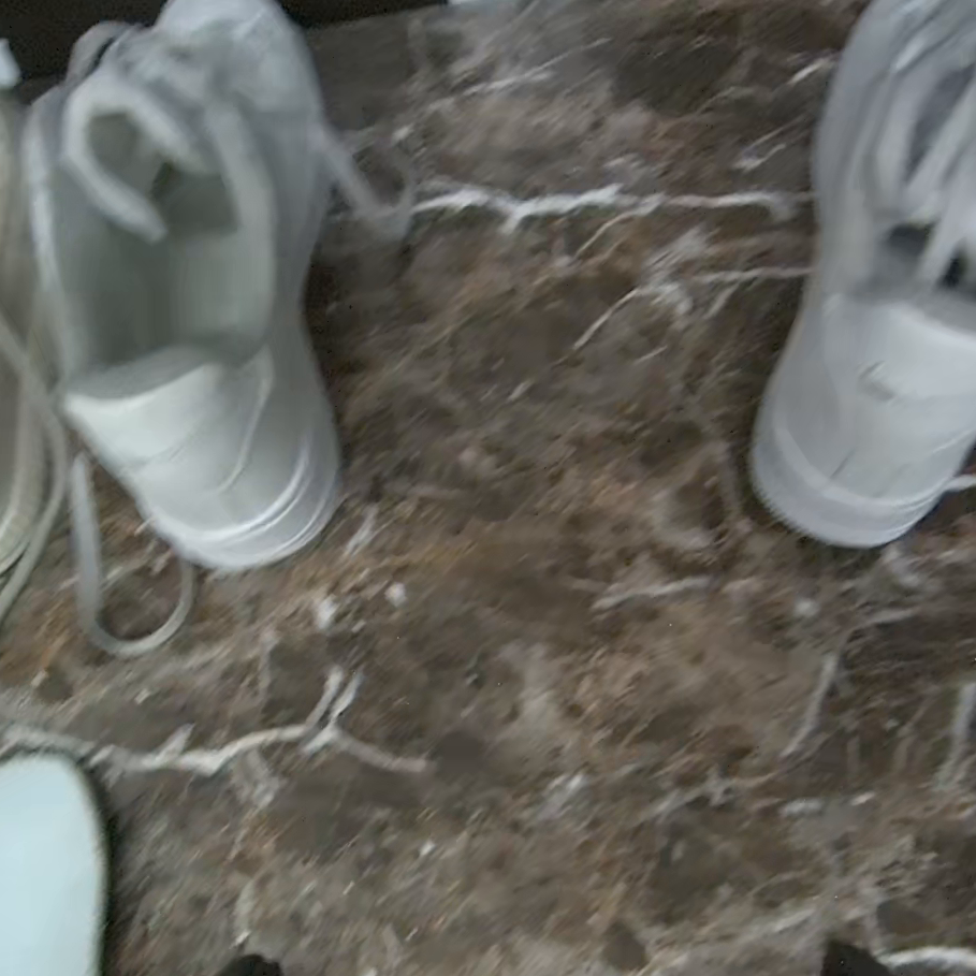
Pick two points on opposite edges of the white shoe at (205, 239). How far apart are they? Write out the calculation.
Actual size ≈ 26.2 cm
Endpoints: (165, 5), (261, 563)
Size in the image = √((261 − 165)² + (563 − 5)²) = 566 px
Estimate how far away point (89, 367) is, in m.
0.241
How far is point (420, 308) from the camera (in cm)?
34.6
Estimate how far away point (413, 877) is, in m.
0.269
